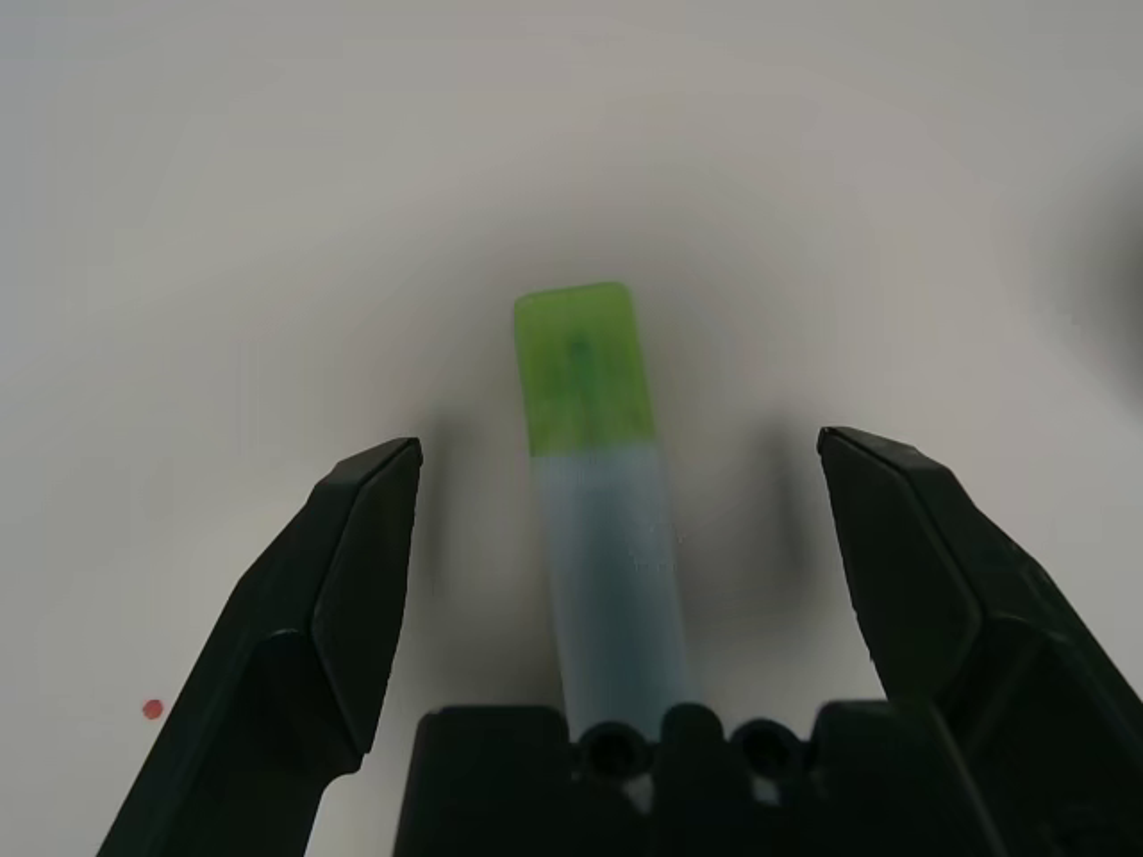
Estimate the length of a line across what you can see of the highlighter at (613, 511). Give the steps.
True span ≈ 2.6 cm
Edge pixels: (541, 522), (668, 504)
Span in pixels = √((668 - 541)² + (522 - 504)²) = 128 px
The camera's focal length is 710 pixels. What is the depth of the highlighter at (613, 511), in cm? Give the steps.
Distance from the camera = focal length · true span / span in pixels = 710 · 2.6 / 128 = 14.4 cm
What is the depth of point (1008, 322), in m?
0.15
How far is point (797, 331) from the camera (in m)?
0.15
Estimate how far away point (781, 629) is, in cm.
14.1
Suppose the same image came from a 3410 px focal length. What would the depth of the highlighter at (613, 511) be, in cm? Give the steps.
Distance from the camera = focal length · true span / span in pixels = 3410 · 2.6 / 128 = 69.3 cm
